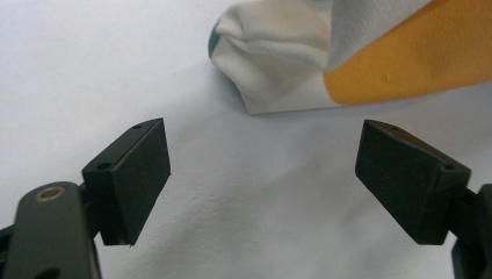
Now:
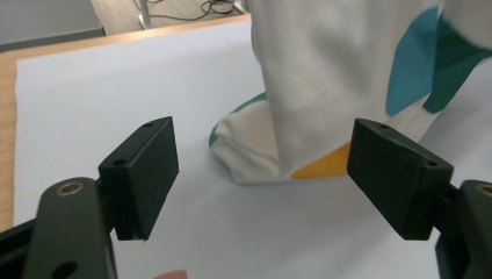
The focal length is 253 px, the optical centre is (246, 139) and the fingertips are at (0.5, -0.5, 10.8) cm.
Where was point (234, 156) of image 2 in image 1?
[248, 68]
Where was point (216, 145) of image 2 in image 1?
[219, 54]
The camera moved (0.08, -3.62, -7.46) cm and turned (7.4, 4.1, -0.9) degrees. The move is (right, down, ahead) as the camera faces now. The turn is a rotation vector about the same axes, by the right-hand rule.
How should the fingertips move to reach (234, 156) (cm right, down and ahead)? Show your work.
In image 1: (248, 68)
Lens distortion: small
Corrected for the turn = (248, 68) rotated by (-7.4, -4.1, 0.9) degrees = (231, 102)
Disparity in y = 102 − 156 = -54 px
Pixels from centre = 102 − 139 = -37 px
Depth = (focal length × move down − pixels from centre × move ahead) / disparity = (253 × (-3.62) − (-37) × (-7.46)) / (-54) = (-915.86 − 276.02) / (-54) = -1191.88 / (-54) = 22.1 cm
Right of the camera = (x − centre x) × depth / focal length = (234 − 246) × 22.1 / 253 = -1.0 cm
Down from the camera = (y − centre y) × depth / focal length = (156 − 139) × 22.1 / 253 = 1.5 cm
Offset = (right, down, depth) − fingertips = (-1.0, 1.5, 22.1) − (0.5, -0.5, 10.8) = (-1.5, 2.0, 11.3) cm
If I closed now, would that point be between the fingertips? no
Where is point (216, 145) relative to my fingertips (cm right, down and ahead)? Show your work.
In image 1: (219, 54)
Lens distortion: small
Corrected for the turn = (219, 54) rotated by (-7.4, -4.1, 0.9) degrees = (203, 88)
Disparity in y = 88 − 145 = -57 px
Pixels from centre = 88 − 139 = -51 px
Depth = (focal length × move down − pixels from centre × move ahead) / disparity = (253 × (-3.62) − (-51) × (-7.46)) / (-57) = (-915.86 − 380.46) / (-57) = -1296.32 / (-57) = 22.7 cm
Right of the camera = (x − centre x) × depth / focal length = (216 − 246) × 22.7 / 253 = -2.7 cm
Down from the camera = (y − centre y) × depth / focal length = (145 − 139) × 22.7 / 253 = 0.5 cm
Offset = (right, down, depth) − fingertips = (-2.7, 0.5, 22.7) − (0.5, -0.5, 10.8) = (-3.2, 1.0, 11.9) cm
If I closed now, would that point be between the fingertips? no
